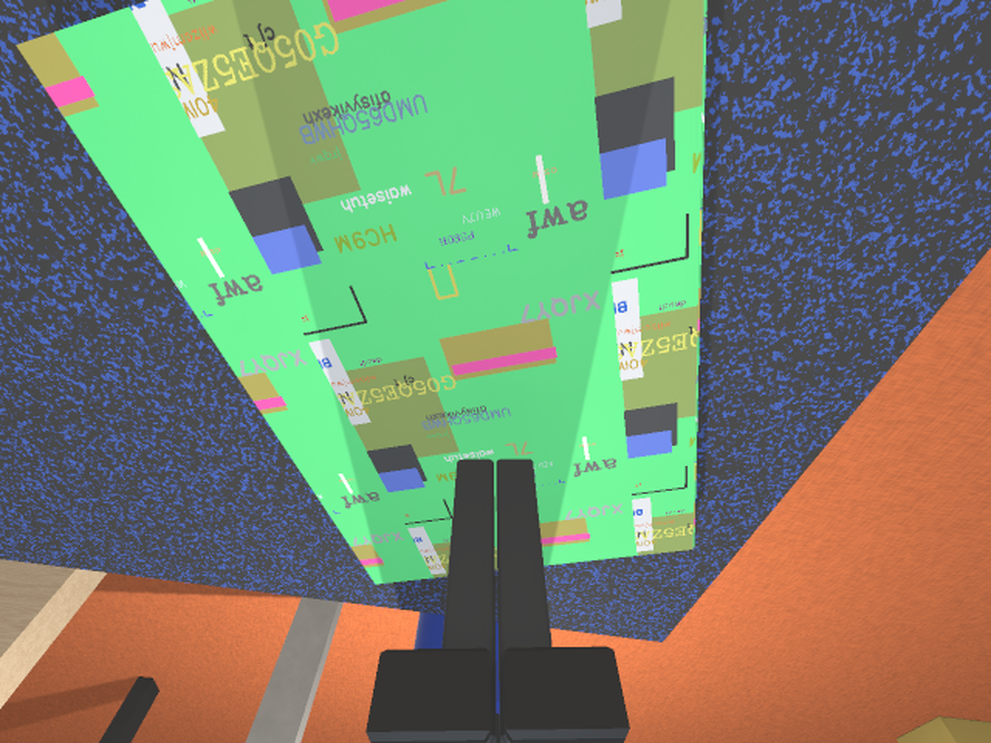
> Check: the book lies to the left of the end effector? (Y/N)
Y
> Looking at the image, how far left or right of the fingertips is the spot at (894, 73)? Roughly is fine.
Right 103 mm
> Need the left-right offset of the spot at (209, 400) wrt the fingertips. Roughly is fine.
Left 114 mm
